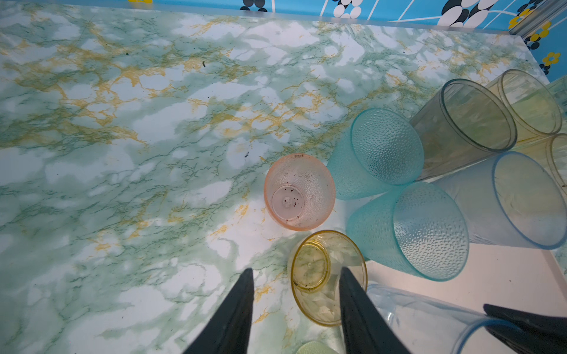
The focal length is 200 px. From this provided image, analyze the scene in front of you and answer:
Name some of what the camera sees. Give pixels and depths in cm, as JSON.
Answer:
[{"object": "amber tumbler", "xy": [313, 269], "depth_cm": 25.2}, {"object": "pink tumbler", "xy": [299, 191], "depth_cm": 27.4}, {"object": "counter", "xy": [122, 153], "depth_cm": 24.6}]

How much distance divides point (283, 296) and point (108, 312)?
177mm

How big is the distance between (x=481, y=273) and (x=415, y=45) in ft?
1.39

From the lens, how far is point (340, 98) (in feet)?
1.14

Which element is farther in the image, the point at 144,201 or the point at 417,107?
the point at 417,107

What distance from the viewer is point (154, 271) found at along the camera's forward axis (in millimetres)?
217

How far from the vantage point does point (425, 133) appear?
8.42 inches

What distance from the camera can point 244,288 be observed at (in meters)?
0.08

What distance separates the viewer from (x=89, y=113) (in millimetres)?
252

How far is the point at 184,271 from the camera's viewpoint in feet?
0.73

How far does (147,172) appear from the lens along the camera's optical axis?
0.25 m

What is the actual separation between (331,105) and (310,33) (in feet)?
0.50

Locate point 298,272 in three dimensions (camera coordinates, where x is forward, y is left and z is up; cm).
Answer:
(24.7, -0.3, -12.6)

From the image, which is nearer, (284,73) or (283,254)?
(283,254)

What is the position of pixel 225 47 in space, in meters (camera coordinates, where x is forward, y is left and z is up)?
(0.329, 0.118, 0.181)

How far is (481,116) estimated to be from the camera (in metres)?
0.23

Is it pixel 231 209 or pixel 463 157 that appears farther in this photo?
pixel 231 209

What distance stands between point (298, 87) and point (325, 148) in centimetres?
10.9
